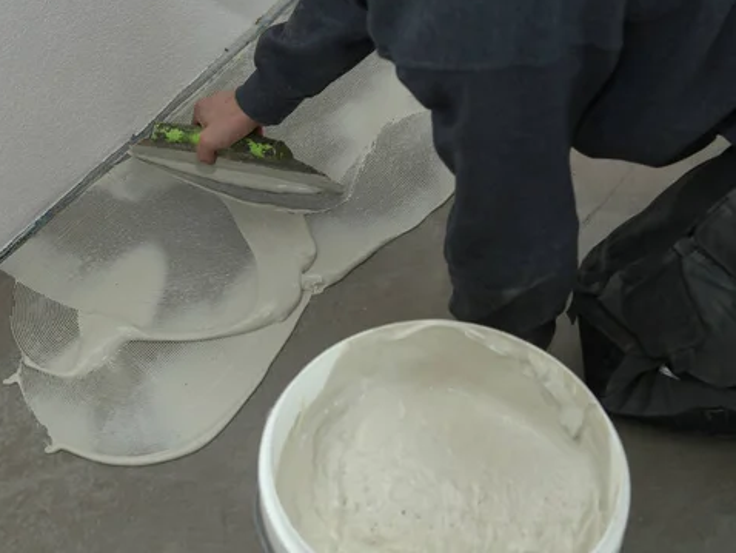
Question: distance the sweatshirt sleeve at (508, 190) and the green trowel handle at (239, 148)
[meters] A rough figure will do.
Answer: Approximately 0.7 m

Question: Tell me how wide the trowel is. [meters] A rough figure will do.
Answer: Approximately 0.1 m

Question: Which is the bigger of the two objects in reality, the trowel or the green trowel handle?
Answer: The trowel

